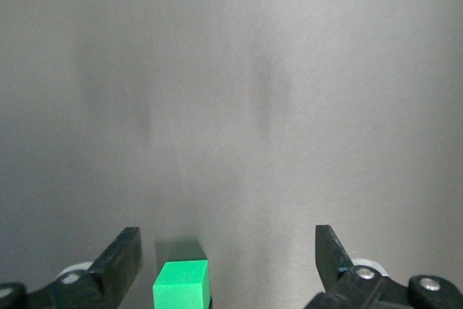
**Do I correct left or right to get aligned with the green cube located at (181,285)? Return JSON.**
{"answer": "left"}

